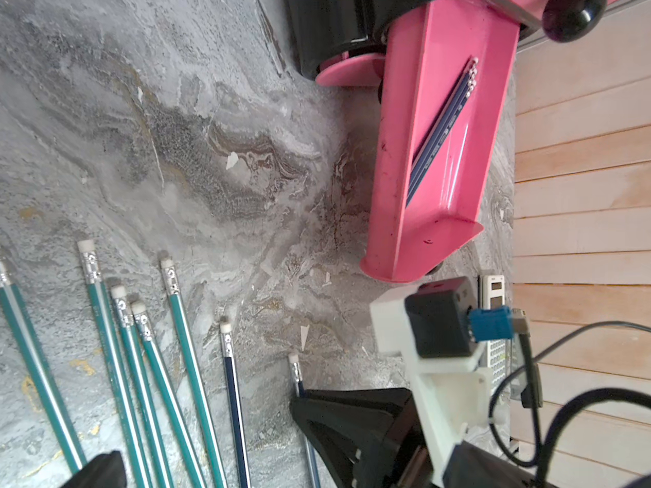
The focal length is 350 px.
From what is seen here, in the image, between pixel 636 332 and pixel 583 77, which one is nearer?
pixel 636 332

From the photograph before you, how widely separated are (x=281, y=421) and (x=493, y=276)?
17.07 inches

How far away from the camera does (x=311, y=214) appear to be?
274mm

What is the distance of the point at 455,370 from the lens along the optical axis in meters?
0.165

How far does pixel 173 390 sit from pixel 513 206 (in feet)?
2.396

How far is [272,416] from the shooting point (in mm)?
233

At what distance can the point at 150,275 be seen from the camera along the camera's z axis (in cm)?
17.6

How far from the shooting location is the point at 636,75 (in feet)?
2.119

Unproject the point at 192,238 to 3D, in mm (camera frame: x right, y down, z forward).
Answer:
(-79, -2, 195)

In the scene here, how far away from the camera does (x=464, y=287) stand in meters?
0.170

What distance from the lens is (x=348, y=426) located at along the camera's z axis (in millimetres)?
206

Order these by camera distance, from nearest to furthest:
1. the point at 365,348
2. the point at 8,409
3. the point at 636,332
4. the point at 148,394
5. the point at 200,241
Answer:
1. the point at 8,409
2. the point at 148,394
3. the point at 200,241
4. the point at 365,348
5. the point at 636,332

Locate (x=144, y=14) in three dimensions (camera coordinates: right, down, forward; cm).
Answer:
(-9.8, -11.5, 18.2)

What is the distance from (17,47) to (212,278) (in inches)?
5.30

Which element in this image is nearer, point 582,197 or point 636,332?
point 636,332

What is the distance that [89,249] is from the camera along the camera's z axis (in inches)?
5.88

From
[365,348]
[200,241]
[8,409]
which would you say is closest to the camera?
[8,409]

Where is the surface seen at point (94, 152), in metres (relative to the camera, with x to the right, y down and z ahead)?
(-0.113, -0.041, 0.159)

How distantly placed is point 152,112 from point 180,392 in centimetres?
14.7

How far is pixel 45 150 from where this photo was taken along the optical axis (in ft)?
0.471

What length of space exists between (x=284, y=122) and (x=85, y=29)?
12.9 centimetres

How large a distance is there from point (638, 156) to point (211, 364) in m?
0.745
